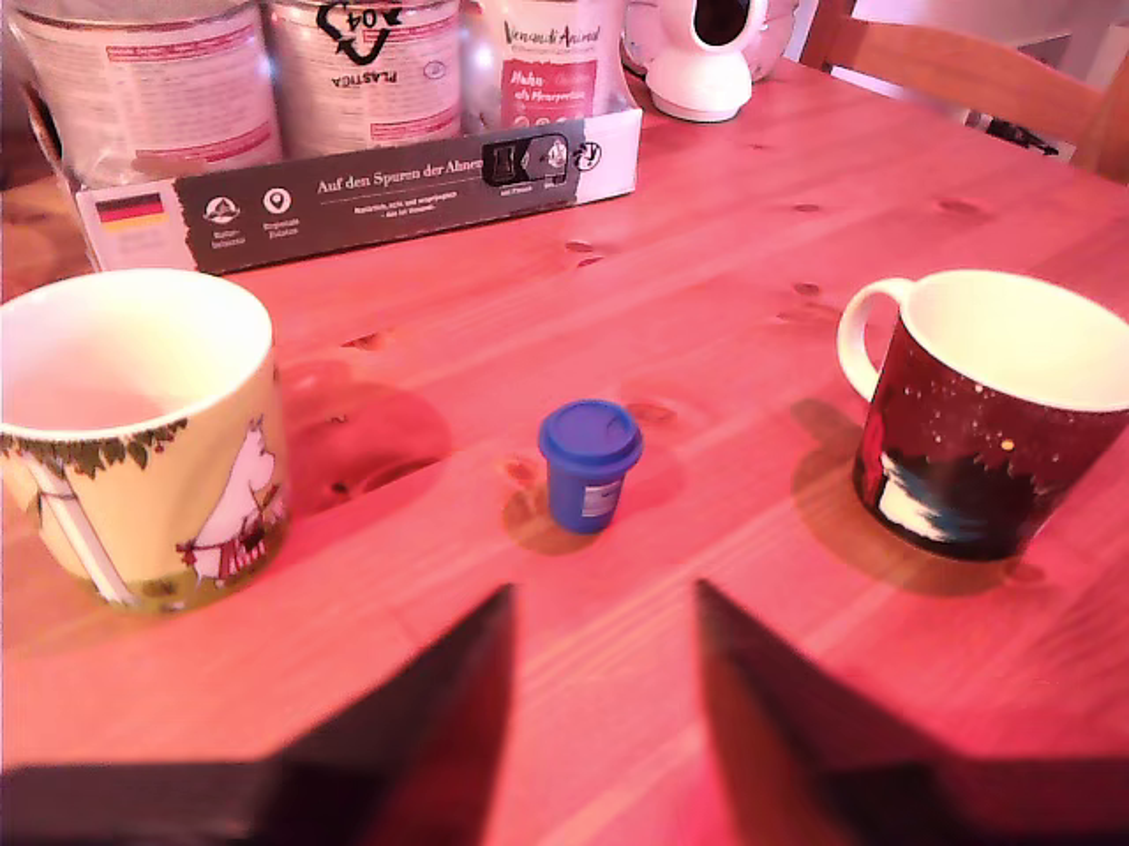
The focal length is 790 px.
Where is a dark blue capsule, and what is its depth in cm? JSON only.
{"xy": [590, 460], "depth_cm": 26.2}
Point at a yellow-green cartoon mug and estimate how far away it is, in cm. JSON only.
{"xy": [133, 430], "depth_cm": 20.0}
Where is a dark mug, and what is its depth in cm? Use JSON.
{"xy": [992, 415], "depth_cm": 24.8}
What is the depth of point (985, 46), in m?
0.748
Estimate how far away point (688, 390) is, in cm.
36.0
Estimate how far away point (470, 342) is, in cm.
37.6
